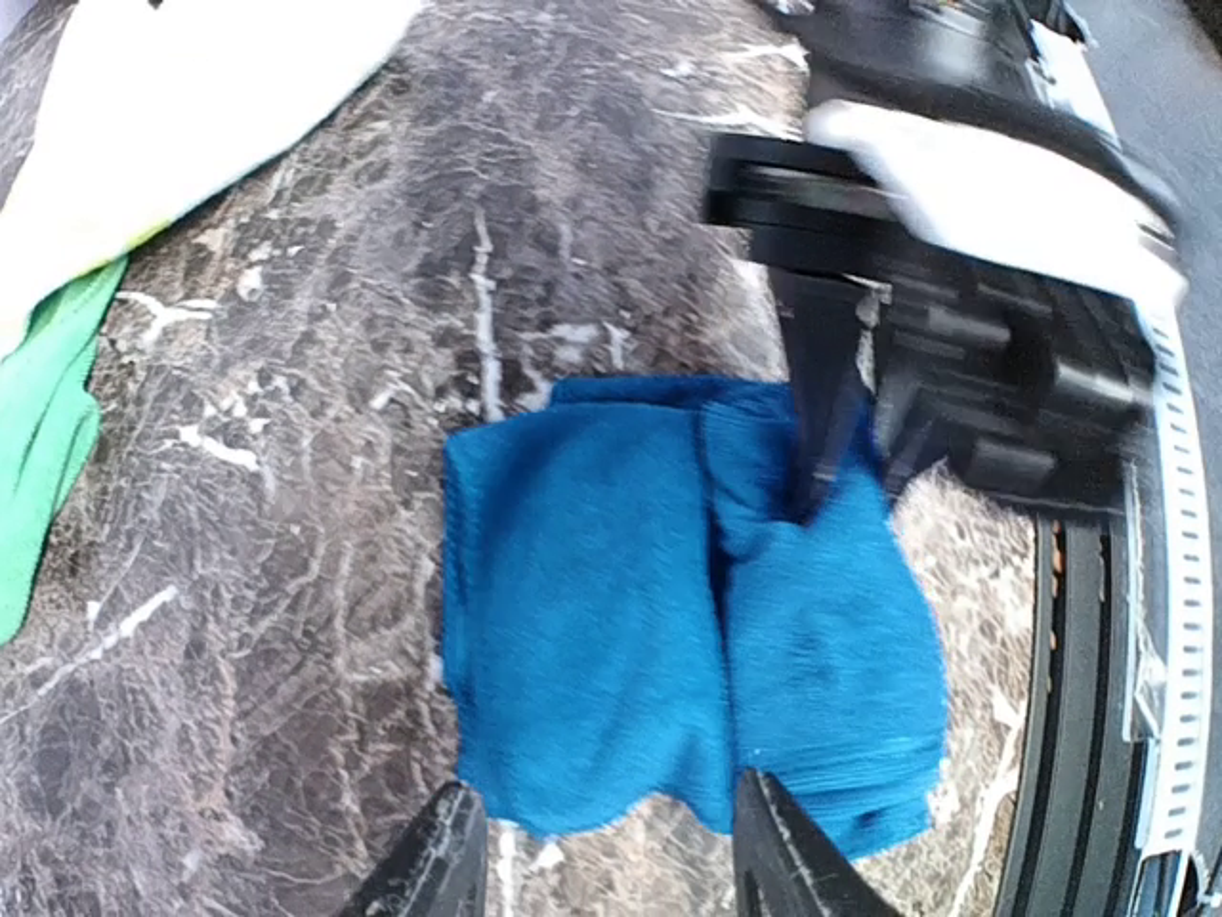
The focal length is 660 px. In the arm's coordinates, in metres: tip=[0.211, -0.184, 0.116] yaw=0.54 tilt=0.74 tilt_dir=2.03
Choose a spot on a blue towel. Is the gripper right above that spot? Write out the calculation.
Blue towel: pixel (655, 635)
Going straight down, the gripper lands at: (589, 748)
Gap right in the picture ~ 0.018 m
Gap up in the picture ~ 0.032 m
Picture right, in the arm's axes = (cos(yaw), sin(yaw)) = (cos(0.54), sin(0.54)) = (0.858, 0.514)
Picture up, in the arm's axes = (-sin(yaw), cos(yaw)) = (-0.514, 0.858)
Move = gap right * picture right + gap up * picture up = 0.018 * (0.858, 0.514) + 0.032 * (-0.514, 0.858) = (-0.001, 0.037) m
Goal = tip + move = (0.211, -0.184) + (-0.001, 0.037) = (0.210, -0.147) m
Length of the move = sqrt((-0.001)**2 + 0.037**2) = 0.037 m
Lined up (within 0.02 m)? 0.037 >= 0.02, so no
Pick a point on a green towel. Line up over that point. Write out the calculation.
Green towel: pixel (48, 411)
Going straight down, the gripper lands at: (589, 748)
Gap right in the picture ~ -0.204 m
Gap up in the picture ~ 0.101 m
Picture right, in the arm's axes = (cos(yaw), sin(yaw)) = (cos(0.54), sin(0.54)) = (0.858, 0.514)
Picture up, in the arm's axes = (-sin(yaw), cos(yaw)) = (-0.514, 0.858)
Move = gap right * picture right + gap up * picture up = -0.204 * (0.858, 0.514) + 0.101 * (-0.514, 0.858) = (-0.227, -0.018) m
Goal = tip + move = (0.211, -0.184) + (-0.227, -0.018) = (-0.016, -0.202) m
Length of the move = sqrt((-0.227)**2 + (-0.018)**2) = 0.228 m
Lined up before moving (within 0.02 m)? 0.228 >= 0.02, so no
